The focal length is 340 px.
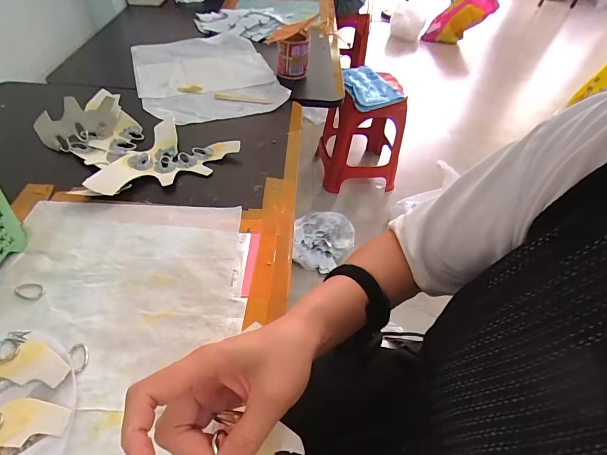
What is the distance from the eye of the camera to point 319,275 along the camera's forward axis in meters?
1.34

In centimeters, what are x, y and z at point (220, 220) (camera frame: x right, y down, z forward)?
(-10.9, -0.8, 44.1)

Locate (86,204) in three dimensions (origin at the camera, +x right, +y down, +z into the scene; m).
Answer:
(-0.287, -0.030, 0.441)

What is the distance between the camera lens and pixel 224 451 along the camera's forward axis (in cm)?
19.4

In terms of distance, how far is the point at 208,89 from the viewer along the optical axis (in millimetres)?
680

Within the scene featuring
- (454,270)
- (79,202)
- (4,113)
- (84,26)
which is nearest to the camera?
(454,270)

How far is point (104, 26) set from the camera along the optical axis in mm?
1002

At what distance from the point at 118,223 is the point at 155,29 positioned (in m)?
0.92

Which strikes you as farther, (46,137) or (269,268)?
(46,137)

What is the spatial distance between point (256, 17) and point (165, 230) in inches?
29.46

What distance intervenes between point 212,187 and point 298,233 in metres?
0.92

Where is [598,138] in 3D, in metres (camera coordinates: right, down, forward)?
(0.171, -0.051, 0.216)

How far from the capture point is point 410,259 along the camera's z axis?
35.4 centimetres

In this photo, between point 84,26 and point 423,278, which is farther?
point 84,26

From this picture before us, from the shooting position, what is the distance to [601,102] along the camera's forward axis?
0.24 m

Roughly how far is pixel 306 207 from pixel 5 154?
1.19m

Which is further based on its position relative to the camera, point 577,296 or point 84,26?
point 84,26

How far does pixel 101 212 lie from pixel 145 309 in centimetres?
16.6

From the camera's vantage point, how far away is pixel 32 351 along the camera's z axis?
0.30 meters

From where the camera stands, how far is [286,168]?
0.53 meters

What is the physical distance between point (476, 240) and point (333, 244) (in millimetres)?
1073

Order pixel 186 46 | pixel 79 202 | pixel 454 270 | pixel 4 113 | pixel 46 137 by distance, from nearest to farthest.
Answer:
pixel 454 270 < pixel 79 202 < pixel 46 137 < pixel 4 113 < pixel 186 46

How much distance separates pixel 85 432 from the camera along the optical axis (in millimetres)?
263
